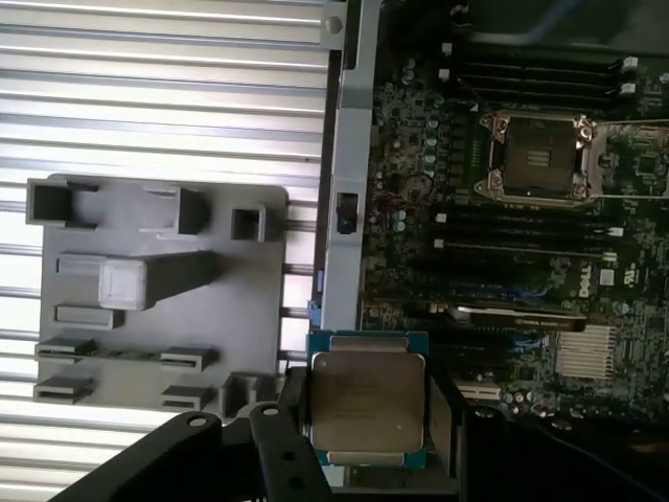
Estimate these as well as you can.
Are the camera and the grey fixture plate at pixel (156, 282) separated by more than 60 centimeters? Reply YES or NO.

NO

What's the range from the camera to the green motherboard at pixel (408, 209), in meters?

0.346 meters

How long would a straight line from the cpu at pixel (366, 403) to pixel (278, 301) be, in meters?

0.224 meters

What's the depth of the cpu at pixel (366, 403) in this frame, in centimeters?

15.5 centimeters

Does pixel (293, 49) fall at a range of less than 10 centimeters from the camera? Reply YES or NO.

NO

